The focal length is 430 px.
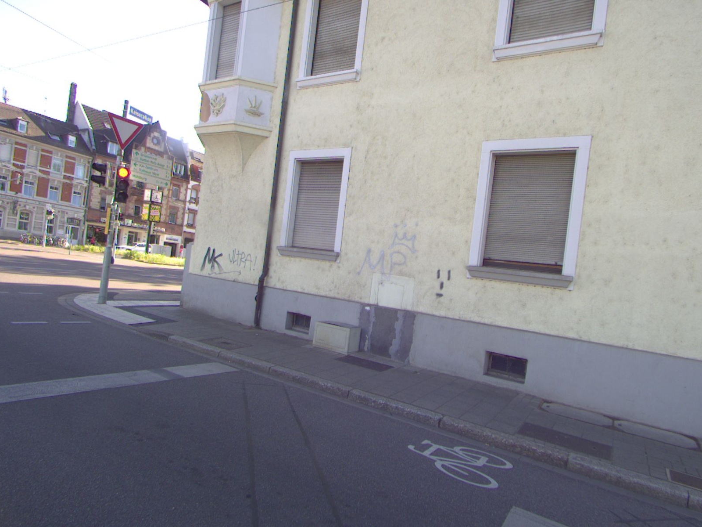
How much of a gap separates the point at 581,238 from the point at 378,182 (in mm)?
3445

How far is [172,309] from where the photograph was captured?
10.4 meters

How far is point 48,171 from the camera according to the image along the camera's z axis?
171 feet

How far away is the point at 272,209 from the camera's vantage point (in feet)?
29.7

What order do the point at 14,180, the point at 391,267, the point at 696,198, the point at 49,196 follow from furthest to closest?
the point at 49,196
the point at 14,180
the point at 391,267
the point at 696,198

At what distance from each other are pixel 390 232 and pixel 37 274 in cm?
1379

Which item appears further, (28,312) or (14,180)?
(14,180)

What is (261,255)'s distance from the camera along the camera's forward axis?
9286 millimetres

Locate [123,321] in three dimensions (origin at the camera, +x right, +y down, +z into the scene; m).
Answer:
(-4.47, 1.10, 8.63)

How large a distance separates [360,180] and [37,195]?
187 ft

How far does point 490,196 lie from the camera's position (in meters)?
6.82

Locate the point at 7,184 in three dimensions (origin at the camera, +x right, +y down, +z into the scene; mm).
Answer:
(-37760, -8316, 49128)

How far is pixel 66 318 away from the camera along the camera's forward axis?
8330 millimetres

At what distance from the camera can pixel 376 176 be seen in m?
7.83

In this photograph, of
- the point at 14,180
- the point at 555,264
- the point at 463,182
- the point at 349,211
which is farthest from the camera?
the point at 14,180

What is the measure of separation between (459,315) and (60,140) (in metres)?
61.6

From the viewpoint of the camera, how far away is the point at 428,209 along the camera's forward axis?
7.26 meters

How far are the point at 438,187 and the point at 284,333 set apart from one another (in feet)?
13.3

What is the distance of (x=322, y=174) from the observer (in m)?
8.72

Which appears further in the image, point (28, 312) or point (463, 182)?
point (28, 312)

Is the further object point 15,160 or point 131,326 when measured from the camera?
point 15,160

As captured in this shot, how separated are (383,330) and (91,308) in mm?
6613

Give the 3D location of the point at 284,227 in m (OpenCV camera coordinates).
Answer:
(-1.37, -0.71, 8.96)
